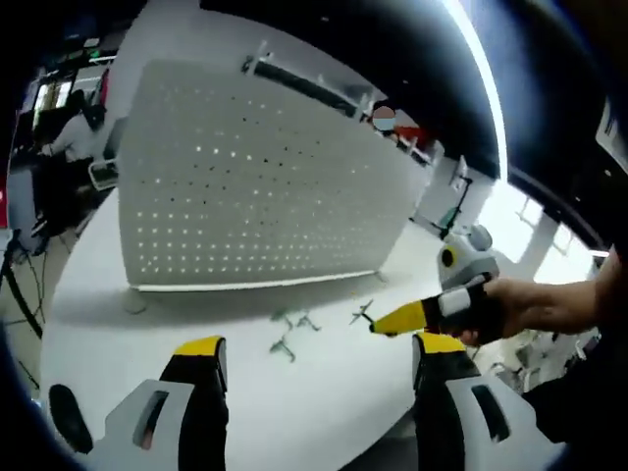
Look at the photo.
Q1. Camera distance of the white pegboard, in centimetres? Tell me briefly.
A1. The white pegboard sits about 27.3 cm away.

